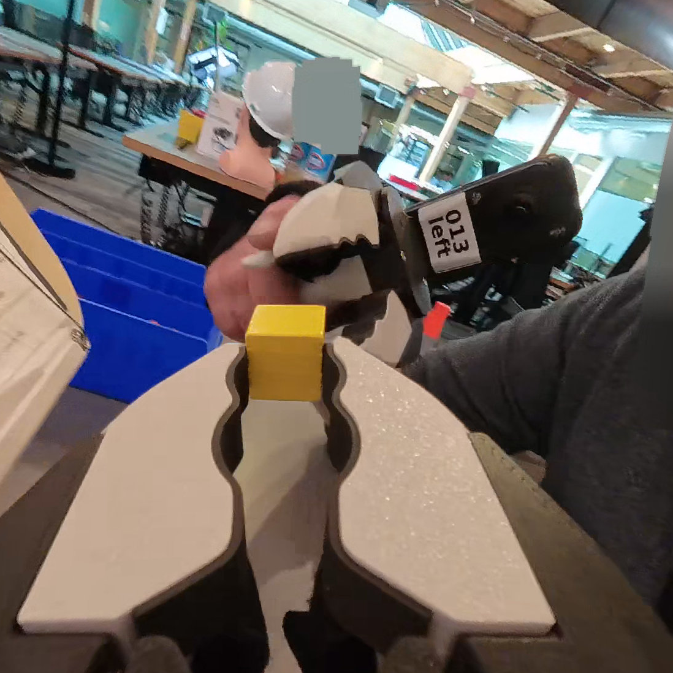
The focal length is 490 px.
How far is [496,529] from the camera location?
0.244 feet

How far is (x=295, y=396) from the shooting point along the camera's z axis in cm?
13.1

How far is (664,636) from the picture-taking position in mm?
61

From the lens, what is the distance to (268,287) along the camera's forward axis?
0.26 metres

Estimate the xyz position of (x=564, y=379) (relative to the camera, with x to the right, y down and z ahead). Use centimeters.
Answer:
(18.8, 4.3, 43.8)

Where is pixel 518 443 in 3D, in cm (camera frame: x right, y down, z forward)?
(17.3, 11.0, 49.1)

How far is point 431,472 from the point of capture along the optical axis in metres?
0.08

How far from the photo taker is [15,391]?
189 mm

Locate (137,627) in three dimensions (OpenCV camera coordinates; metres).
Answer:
(-0.025, 0.037, 0.056)

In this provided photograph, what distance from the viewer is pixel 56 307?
0.25m

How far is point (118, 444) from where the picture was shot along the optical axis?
0.278 ft

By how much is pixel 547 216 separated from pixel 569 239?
0.63 inches

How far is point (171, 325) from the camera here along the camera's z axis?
64.7cm
